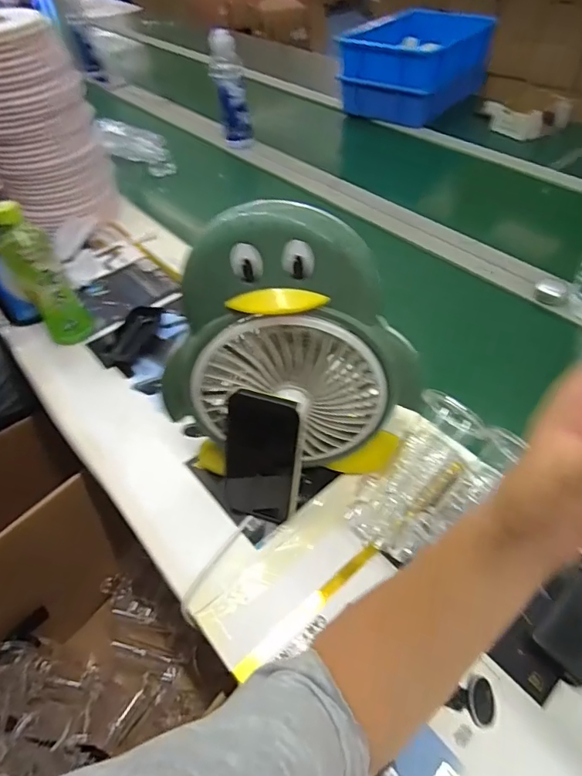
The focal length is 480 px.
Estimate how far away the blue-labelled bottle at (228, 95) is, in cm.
112.9
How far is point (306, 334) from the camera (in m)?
0.42
